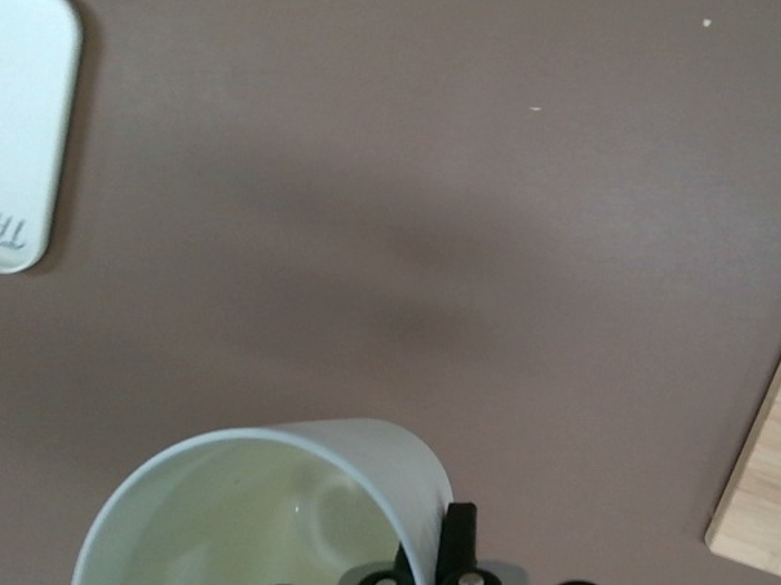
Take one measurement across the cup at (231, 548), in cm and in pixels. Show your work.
Physical span: about 7.7 cm
Opposite edges: (82, 548), (436, 550)
Span in pixels = sqrt((436 - 82)^2 + (550 - 548)^2) = 354 px
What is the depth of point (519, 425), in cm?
45.9
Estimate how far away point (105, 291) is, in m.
0.47
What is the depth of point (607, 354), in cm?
44.4
